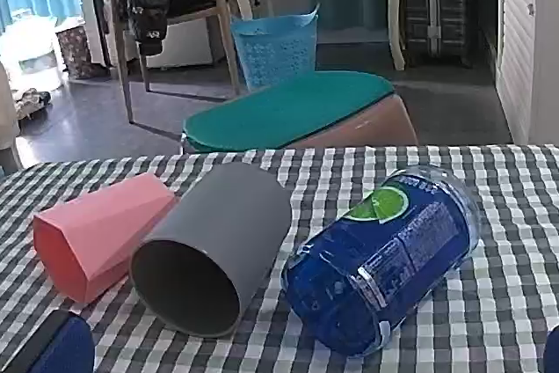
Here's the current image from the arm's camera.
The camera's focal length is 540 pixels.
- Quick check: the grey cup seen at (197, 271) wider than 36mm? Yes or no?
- yes
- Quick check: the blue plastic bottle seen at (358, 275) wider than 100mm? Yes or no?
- no
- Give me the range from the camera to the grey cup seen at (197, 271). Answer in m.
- 0.344m
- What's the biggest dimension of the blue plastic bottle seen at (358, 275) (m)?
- 0.124m
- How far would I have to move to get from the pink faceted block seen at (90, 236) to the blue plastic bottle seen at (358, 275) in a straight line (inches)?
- 7.1in
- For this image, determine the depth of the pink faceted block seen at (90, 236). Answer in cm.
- 32.7cm
